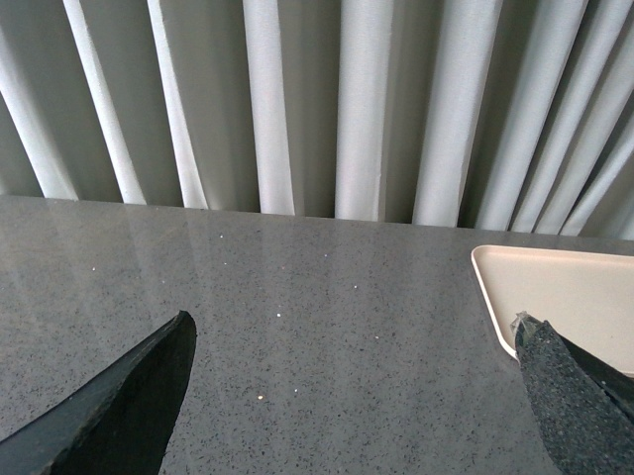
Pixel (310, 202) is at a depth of six hundred ninety-three millimetres.
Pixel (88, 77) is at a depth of five hundred seventy-four millimetres.
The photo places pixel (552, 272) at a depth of five hundred forty-four millimetres.
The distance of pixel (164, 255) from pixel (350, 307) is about two hundred eighty-two millimetres.
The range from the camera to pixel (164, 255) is five hundred seventy millimetres.
